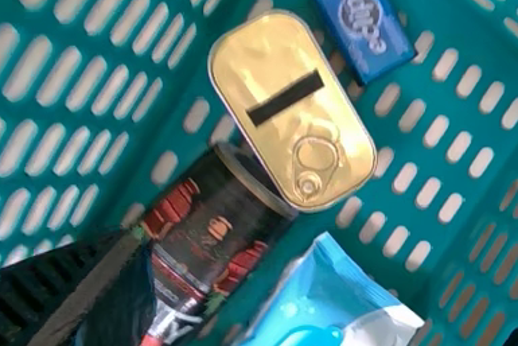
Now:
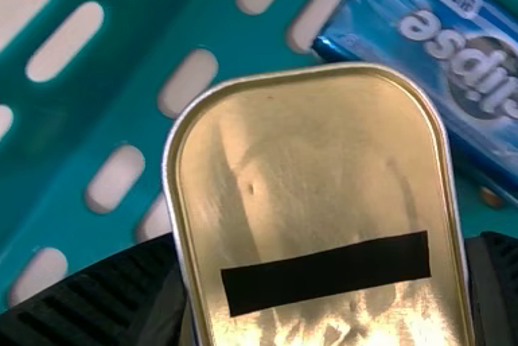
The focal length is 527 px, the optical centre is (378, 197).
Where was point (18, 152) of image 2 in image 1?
[193, 45]
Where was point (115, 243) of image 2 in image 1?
hidden
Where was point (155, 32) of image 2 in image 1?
out of view
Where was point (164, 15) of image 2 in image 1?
out of view
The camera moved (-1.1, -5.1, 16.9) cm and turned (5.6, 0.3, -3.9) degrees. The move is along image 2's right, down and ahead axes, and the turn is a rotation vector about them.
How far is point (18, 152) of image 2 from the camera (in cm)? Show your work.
Match in image 1: (193, 45)
Lens distortion: small
Without the rotation = (193, 45) rotated by (-5.6, -0.3, 3.9) degrees = (203, 87)
Shift in x = 203 − 18 = 185 px
Pixels from centre = 203 − 378 = -175 px
Depth = (focal length × move right − pixels from centre × move ahead) ÷ shift = (527 × (-1.1) − (-175) × 16.9) ÷ 185 = (-579.7 − (-2957.5)) ÷ 185 = 2377.8 ÷ 185 = 12.9 cm
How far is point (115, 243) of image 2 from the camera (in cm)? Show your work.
Match in image 1: hidden, so can't triangulate
Depth by eye ≈ 15.2 cm
